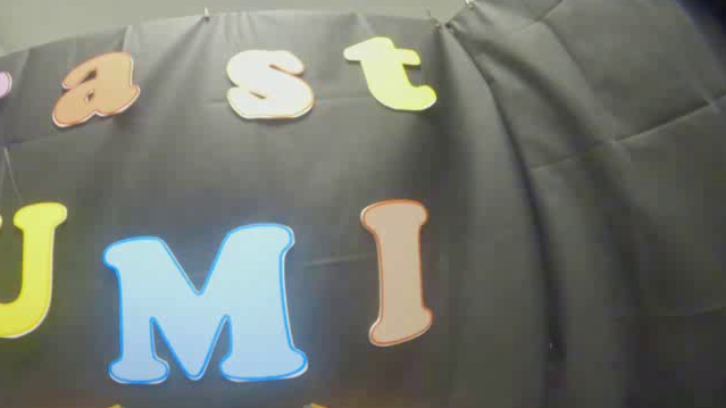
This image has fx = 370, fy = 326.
Between the point at column 49, row 27 and the point at column 15, row 292, the object deeper in the scene is the point at column 49, row 27.
The camera sees the point at column 381, row 342 at a depth of 658 millimetres.
Out of the point at column 233, row 279 and the point at column 333, row 218, the one further from the camera is the point at column 333, row 218.
The camera depth at the point at column 502, row 399 is 706 millimetres.
Going straight from the point at column 233, row 279 to the point at column 333, row 218 covers 234 millimetres.
From where the picture was taken, the point at column 58, row 27 is about 1117 millimetres away.
